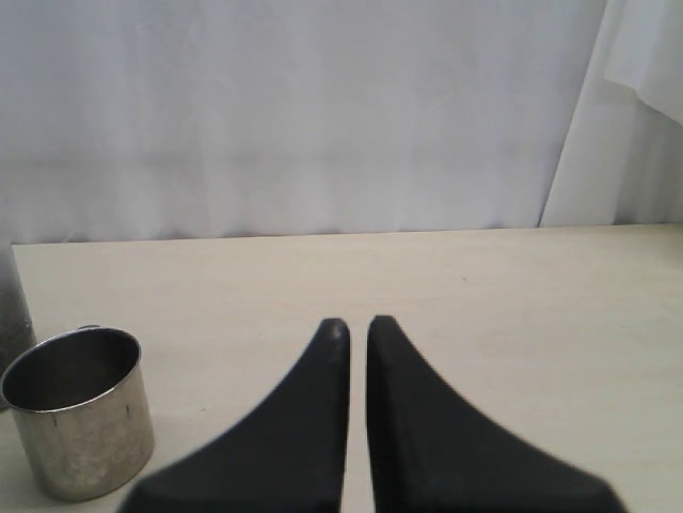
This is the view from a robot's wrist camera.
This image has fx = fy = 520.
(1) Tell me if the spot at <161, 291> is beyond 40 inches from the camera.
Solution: No
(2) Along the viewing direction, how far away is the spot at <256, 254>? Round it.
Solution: About 0.67 meters
